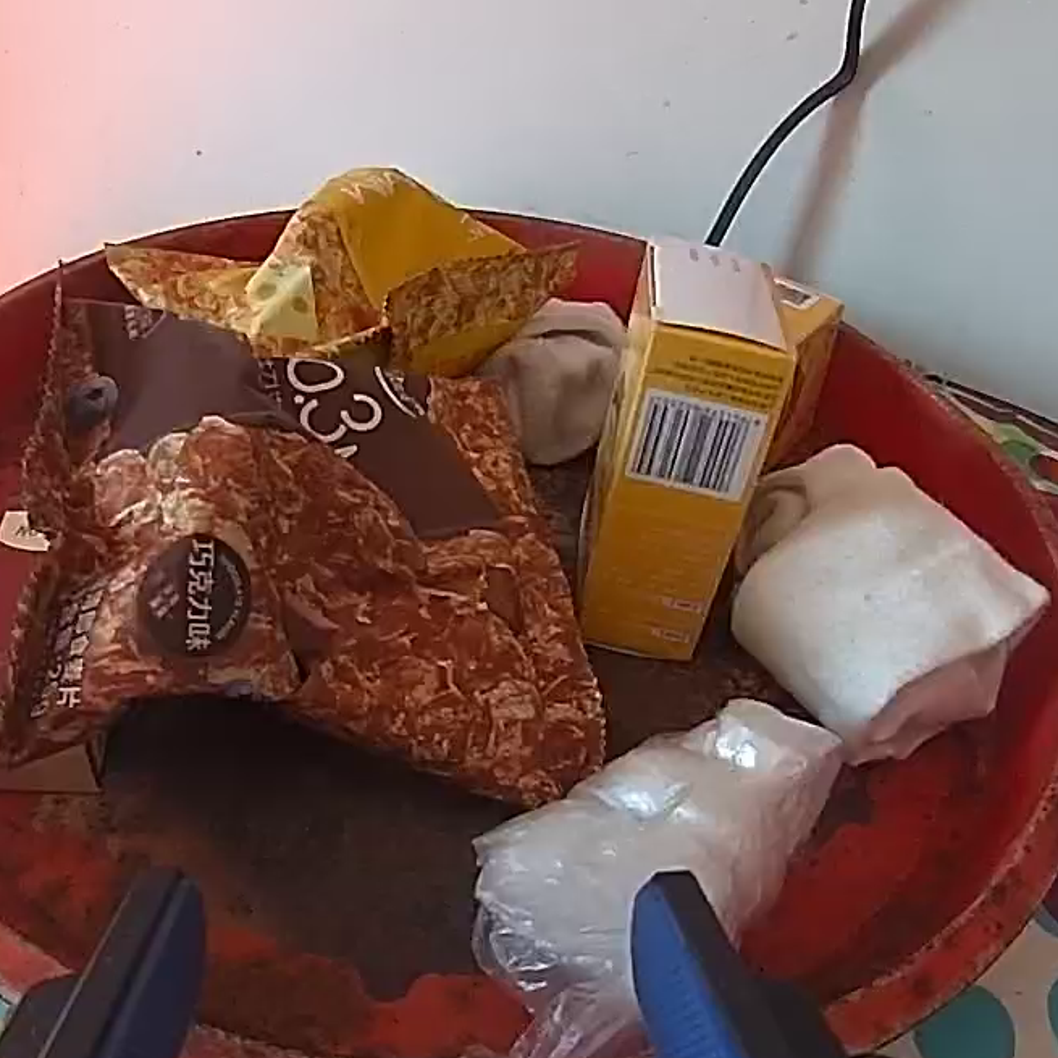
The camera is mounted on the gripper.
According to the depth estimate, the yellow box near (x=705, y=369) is 183 mm from the camera.
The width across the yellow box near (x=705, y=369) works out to 33 mm.
